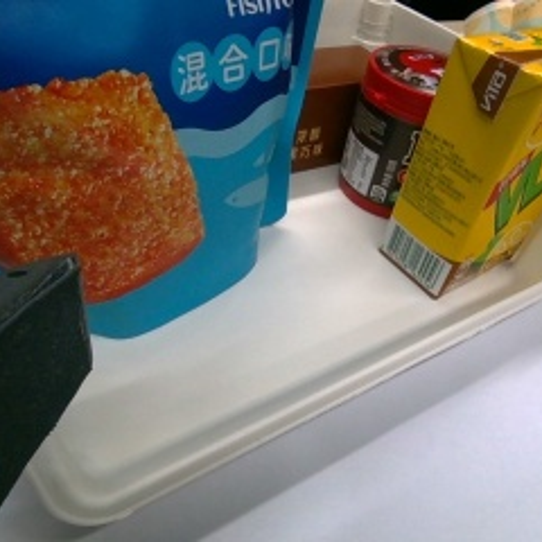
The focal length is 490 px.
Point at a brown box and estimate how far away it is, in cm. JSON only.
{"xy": [337, 73], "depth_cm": 27.7}
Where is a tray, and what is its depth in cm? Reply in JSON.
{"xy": [197, 389], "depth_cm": 18.2}
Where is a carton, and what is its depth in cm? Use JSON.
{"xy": [527, 84], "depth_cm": 16.8}
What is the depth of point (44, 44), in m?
0.12
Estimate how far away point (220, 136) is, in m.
0.16
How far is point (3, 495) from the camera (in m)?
0.07
